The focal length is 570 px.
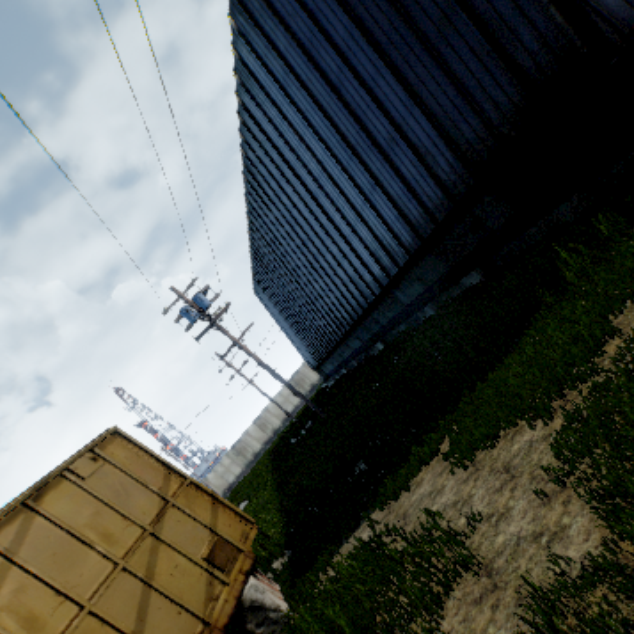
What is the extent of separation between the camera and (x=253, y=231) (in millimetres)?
37330

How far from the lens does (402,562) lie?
6149 millimetres

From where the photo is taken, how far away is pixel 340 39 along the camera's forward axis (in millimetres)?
14021

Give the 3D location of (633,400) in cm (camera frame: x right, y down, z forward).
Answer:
(263, 70, 453)

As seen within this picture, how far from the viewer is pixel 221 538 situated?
9.38 m

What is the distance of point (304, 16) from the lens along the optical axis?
14843 mm

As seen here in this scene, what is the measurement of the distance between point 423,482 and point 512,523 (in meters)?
3.11

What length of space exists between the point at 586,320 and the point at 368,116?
10.2 metres

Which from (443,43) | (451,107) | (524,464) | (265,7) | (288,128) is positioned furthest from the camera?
(288,128)

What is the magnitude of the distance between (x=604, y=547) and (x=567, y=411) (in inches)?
89.9

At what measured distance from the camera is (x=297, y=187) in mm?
23939

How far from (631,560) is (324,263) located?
2475 cm

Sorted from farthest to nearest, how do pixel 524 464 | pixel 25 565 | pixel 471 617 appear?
pixel 25 565
pixel 524 464
pixel 471 617

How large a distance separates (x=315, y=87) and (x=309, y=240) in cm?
1064

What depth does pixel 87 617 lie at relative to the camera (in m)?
6.95

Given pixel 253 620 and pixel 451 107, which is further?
pixel 451 107

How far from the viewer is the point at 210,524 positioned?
31.3ft

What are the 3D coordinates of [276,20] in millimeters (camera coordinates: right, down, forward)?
(-1073, -8169, 16352)

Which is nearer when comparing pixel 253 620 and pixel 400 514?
pixel 400 514

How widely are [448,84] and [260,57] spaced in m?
9.42

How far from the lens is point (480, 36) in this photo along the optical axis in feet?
32.0

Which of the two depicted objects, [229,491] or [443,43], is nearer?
[443,43]

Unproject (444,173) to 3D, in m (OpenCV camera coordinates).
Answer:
(3.07, -3.36, 13.51)
